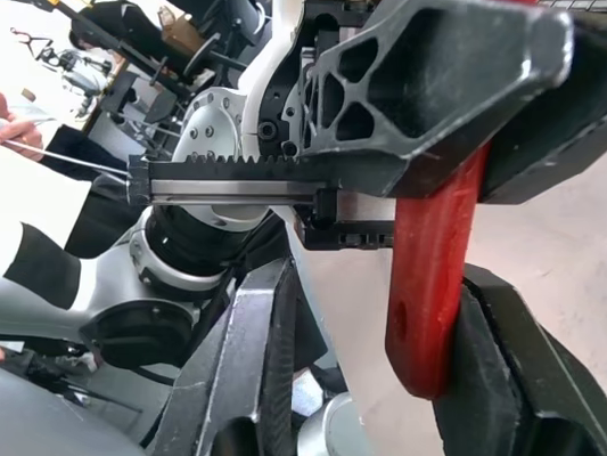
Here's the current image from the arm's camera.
Looking through the camera, the spot at pixel <549, 214> is about 19 cm away.
Between the spot at pixel <227, 216> and the spot at pixel <419, 204>, the nearer to the camera turns out to be the spot at pixel <419, 204>.
The distance from the camera to the spot at pixel <5, 239> is 25 cm.
The spot at pixel <5, 239> and the spot at pixel <419, 204> sit about 26 cm from each other.
A string stretched from the spot at pixel <402, 47> to the spot at pixel <227, 216> would measure 19 cm.
Between the spot at pixel <289, 1> and the spot at pixel <445, 222>, the one that lies farther from the camera is the spot at pixel <289, 1>.
The depth at the spot at pixel <402, 47> is 6 cm.
The spot at pixel <289, 1> and the spot at pixel <549, 214> are 14 cm apart.
